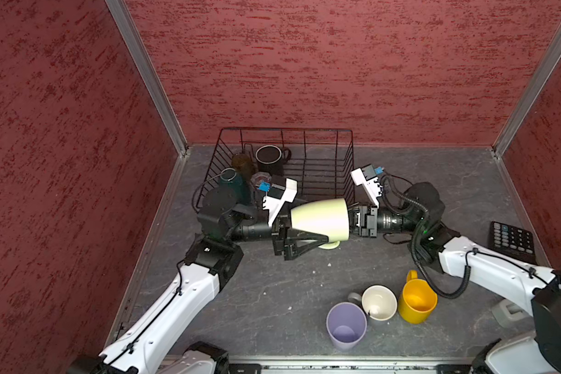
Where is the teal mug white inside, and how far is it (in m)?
(229, 179), 0.957 m
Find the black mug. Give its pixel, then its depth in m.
(271, 158), 1.043 m
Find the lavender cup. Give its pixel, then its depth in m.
(346, 324), 0.831 m
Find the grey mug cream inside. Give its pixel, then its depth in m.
(380, 301), 0.859 m
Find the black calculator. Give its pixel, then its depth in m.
(518, 242), 0.973 m
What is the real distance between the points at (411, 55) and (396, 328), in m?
0.761
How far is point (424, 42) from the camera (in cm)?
95.4
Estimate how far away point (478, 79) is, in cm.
105.7
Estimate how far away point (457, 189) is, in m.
1.128
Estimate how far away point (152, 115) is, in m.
1.074
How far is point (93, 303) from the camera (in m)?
0.804
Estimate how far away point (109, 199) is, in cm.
86.2
